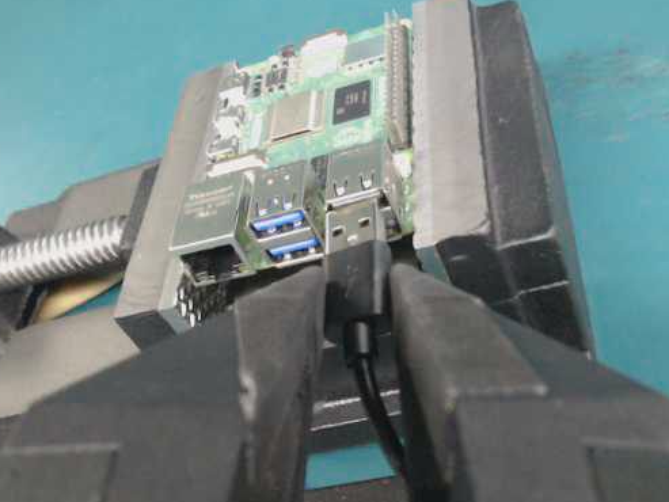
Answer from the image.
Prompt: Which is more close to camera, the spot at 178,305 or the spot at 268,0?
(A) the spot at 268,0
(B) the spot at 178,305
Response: B

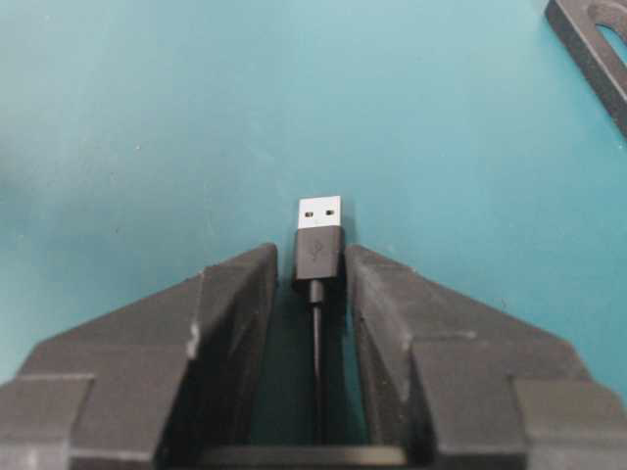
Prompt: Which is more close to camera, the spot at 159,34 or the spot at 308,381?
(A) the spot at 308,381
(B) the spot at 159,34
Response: A

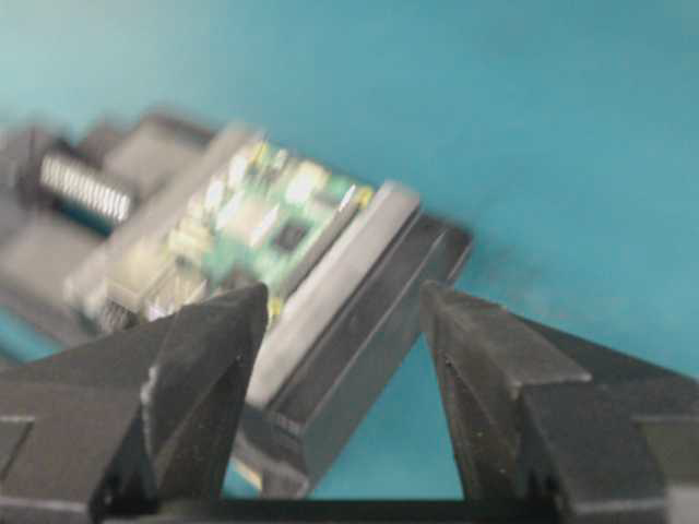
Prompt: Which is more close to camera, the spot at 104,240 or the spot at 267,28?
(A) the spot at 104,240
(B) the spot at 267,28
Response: A

